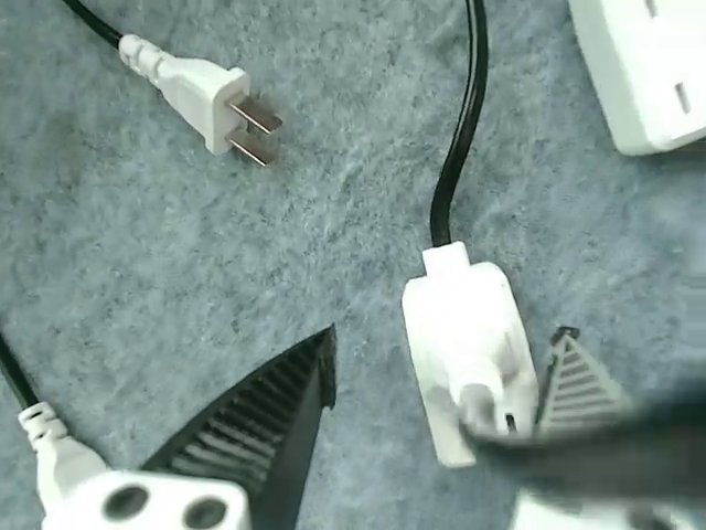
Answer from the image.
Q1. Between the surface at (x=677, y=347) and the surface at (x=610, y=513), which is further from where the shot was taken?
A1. surface at (x=677, y=347)

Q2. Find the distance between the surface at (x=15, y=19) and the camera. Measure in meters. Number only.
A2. 0.156

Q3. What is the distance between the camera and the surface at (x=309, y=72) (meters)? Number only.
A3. 0.141

